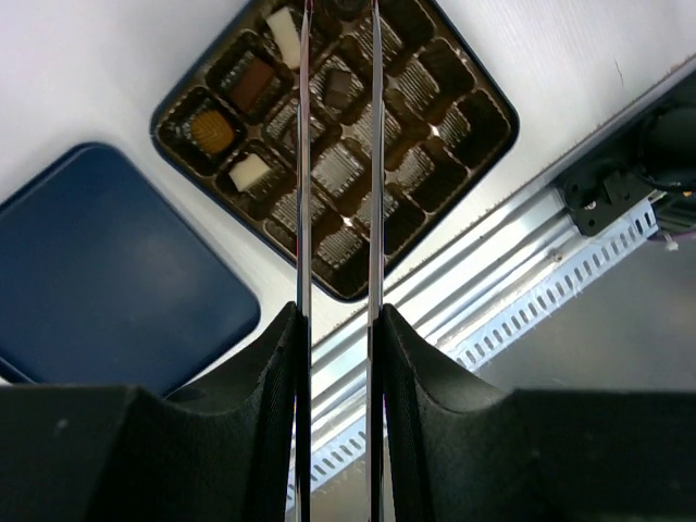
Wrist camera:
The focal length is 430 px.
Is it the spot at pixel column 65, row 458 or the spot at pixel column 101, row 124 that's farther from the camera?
the spot at pixel column 101, row 124
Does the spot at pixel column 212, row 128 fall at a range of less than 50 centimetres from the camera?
yes
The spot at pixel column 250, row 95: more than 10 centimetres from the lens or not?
yes
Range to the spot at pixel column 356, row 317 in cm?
approximately 38.1 centimetres
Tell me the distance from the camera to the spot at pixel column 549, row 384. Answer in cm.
approximately 45.2 centimetres
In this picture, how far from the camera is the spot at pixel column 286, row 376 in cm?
approximately 8.5 centimetres
